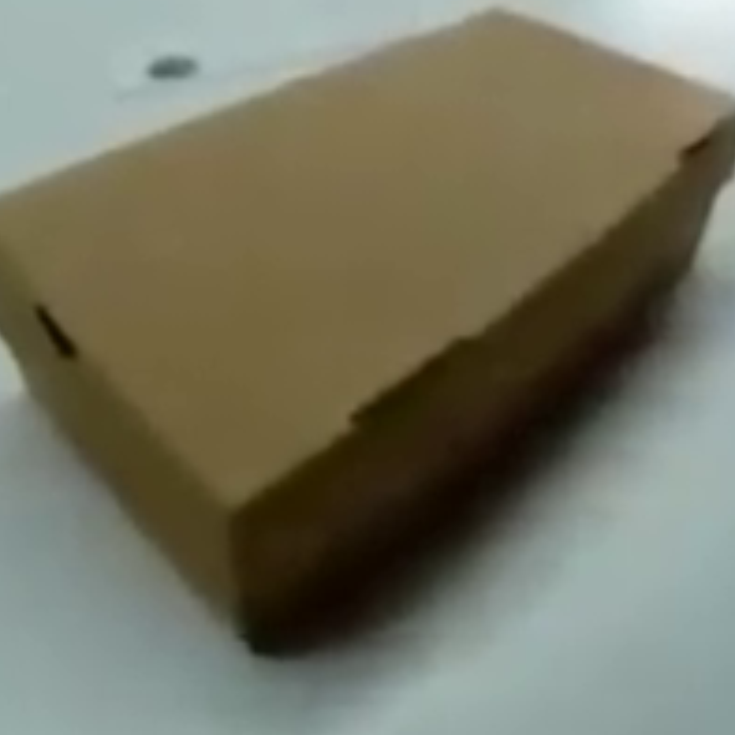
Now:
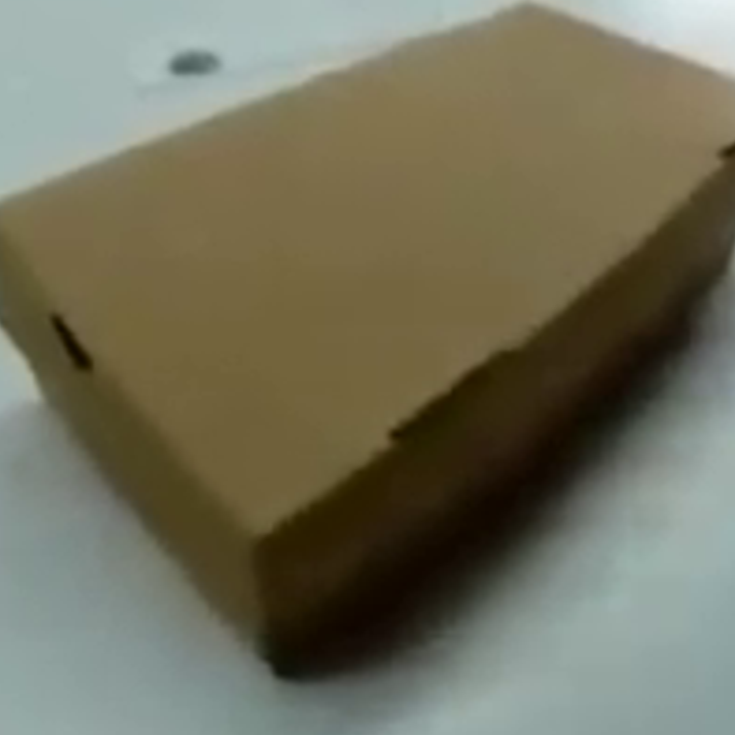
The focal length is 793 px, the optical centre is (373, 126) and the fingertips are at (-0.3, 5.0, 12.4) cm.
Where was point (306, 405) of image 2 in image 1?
[276, 394]
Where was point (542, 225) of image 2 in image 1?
[506, 223]
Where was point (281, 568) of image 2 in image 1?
[257, 541]
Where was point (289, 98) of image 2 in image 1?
[263, 103]
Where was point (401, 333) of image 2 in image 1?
[367, 324]
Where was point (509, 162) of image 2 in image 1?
[478, 161]
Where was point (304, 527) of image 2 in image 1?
[275, 502]
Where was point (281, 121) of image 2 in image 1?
[256, 125]
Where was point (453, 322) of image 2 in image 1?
[414, 316]
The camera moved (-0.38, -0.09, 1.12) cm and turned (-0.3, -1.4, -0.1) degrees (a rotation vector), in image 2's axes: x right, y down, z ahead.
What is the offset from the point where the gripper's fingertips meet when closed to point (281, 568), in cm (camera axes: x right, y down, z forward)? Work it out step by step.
Match in image 1: (257, 541)
Lens distortion: too large to triangulate
Depth by eye ≈ 16.0 cm
Right of the camera ≈ -2.1 cm
Down from the camera ≈ 10.1 cm
From the fingertips = (right, down, depth) - fingertips = (-2.1, 10.1, 16.0) - (-0.3, 5.0, 12.4) = (-1.8, 5.1, 3.6) cm
Is that point where the fingertips would close? no
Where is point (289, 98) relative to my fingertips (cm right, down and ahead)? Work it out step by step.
Match in image 1: (263, 103)
Lens distortion: small
Without the rotation = (263, 103) rotated by (0.3, 1.4, 0.1) degrees = (283, 99)
Shift in x = 283 - 289 = -6 px, too small to triangulate
Depth by eye ≈ 31.0 cm
Right of the camera = (x - centre x) · depth / focal length = (289 - 373) · 31.0 / 793 = -3.3 cm
Down from the camera = (y - centre y) · depth / focal length = (98 - 126) · 31.0 / 793 = -1.1 cm
From the fingertips = (right, down, depth) - fingertips = (-3.3, -1.1, 31.0) - (-0.3, 5.0, 12.4) = (-3.0, -6.1, 18.6) cm
Is that point where the fingertips would close? no
